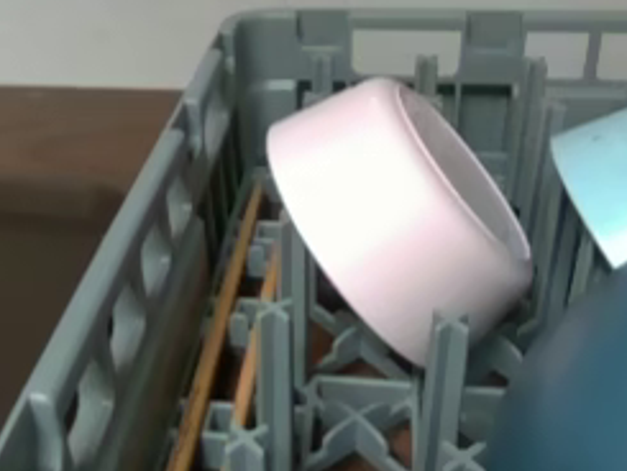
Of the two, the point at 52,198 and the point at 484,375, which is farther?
the point at 52,198

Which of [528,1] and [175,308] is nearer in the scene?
[175,308]

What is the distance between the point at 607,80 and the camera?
1.572ft

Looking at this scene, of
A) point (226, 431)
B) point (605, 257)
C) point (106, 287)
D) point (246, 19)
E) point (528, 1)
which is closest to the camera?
point (106, 287)

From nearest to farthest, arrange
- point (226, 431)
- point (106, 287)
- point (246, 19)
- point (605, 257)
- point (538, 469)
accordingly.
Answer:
point (538, 469)
point (106, 287)
point (605, 257)
point (226, 431)
point (246, 19)

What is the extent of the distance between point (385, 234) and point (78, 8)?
0.404 m

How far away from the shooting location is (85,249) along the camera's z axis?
1.431ft

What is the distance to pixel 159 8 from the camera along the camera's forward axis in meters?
0.589

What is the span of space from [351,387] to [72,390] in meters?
0.137

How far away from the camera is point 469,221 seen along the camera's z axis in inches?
11.22

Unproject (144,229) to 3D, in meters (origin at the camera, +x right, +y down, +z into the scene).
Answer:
(-0.060, -0.002, 0.287)

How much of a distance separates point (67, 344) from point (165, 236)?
0.095 m

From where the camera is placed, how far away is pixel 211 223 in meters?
0.391

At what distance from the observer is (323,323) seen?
1.216 feet

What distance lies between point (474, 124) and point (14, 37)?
353mm

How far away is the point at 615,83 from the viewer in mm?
477

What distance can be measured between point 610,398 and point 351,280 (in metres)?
0.108

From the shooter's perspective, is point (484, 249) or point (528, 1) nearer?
point (484, 249)

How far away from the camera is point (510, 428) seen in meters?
0.210

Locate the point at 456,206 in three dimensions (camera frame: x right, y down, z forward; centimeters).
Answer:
(4.7, -1.0, 28.6)

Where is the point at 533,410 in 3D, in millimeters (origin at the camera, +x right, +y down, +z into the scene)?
(51, 41, 204)

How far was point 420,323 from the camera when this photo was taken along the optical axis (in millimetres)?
288

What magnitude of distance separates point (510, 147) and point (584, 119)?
4.4 centimetres
